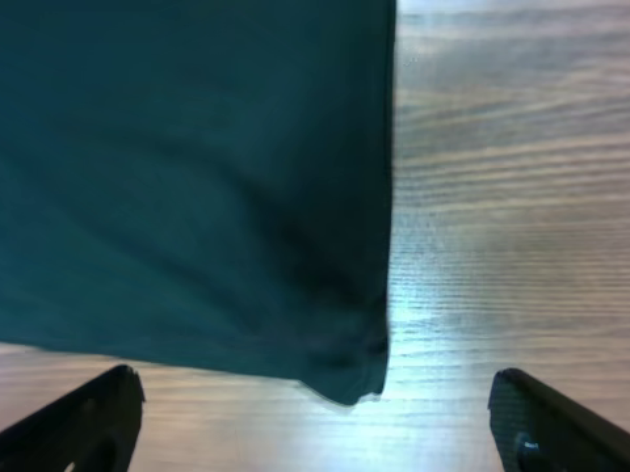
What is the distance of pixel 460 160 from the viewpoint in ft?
0.523

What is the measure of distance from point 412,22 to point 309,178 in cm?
6.7

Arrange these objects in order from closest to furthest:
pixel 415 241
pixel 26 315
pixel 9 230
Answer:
pixel 415 241, pixel 9 230, pixel 26 315

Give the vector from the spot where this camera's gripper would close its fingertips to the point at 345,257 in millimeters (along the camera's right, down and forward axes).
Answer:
(13, -25, 88)

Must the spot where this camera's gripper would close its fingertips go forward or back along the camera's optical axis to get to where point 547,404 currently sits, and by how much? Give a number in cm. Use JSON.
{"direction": "back", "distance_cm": 2.2}

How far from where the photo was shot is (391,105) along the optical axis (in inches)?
6.13

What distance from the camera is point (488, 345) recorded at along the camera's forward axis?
189 mm

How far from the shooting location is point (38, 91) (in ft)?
0.580

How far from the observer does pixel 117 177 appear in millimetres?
186

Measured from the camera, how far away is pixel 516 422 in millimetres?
83

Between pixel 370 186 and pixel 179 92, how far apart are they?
8.4 centimetres

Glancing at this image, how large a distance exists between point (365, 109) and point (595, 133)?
0.081 meters

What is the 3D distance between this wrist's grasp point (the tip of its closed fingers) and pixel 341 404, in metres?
0.134

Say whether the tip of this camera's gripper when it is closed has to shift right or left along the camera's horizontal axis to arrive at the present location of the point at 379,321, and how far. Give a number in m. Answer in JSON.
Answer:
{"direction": "right", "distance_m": 0.030}

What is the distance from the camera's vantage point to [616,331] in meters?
0.176

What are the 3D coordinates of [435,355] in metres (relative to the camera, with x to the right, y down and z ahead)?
(0.055, 0.055, 0.196)

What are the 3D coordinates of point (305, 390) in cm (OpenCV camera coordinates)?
(-0.5, 7.9, 21.8)

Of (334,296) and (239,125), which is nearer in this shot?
(239,125)

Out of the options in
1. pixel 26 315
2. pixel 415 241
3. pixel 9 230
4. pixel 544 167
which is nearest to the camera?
pixel 544 167

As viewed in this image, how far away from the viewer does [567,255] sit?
0.167 meters

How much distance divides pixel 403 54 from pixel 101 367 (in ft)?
0.730

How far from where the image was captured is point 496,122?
0.152 m

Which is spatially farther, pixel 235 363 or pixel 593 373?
pixel 235 363

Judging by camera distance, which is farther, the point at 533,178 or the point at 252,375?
the point at 252,375

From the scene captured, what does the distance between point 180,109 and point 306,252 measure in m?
0.078

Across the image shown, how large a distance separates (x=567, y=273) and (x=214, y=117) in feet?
0.506

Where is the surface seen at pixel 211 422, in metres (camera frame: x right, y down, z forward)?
(-0.058, 0.105, 0.239)
